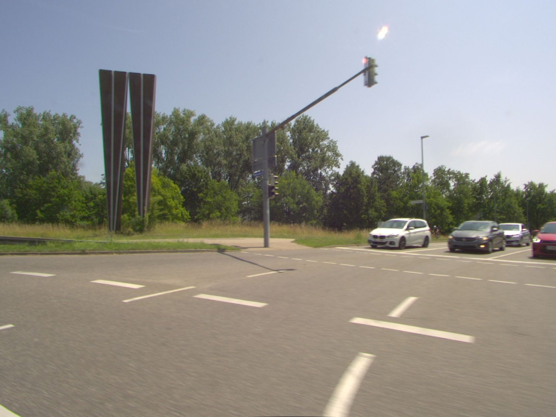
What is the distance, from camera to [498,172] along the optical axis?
249ft

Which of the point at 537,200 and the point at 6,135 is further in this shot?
the point at 537,200

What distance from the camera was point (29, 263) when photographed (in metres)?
10.4

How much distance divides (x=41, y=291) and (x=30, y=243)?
8.03 metres

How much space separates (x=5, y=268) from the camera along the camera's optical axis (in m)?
9.38

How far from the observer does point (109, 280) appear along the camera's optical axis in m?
7.64

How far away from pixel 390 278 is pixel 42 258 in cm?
1080

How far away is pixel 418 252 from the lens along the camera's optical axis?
15609 millimetres

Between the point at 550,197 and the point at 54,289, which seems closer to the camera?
the point at 54,289

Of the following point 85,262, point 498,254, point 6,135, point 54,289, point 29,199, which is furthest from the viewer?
point 6,135

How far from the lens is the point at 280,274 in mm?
8626

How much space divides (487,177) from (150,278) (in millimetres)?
75545

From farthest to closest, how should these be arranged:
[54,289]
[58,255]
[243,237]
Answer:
[243,237] > [58,255] > [54,289]

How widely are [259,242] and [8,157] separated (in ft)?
242

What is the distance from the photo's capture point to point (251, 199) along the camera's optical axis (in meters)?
67.8

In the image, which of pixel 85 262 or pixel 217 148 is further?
pixel 217 148

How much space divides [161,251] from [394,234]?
1083 centimetres

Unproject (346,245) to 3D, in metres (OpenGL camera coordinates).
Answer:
(3.67, -1.90, -18.12)

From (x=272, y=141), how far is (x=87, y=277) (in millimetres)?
10657

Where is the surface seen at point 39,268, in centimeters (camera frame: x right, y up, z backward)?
(-644, -156, -944)

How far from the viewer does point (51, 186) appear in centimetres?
5609

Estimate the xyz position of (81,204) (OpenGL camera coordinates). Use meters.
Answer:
(-32.35, 0.65, -57.67)

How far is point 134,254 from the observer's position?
12.4 m
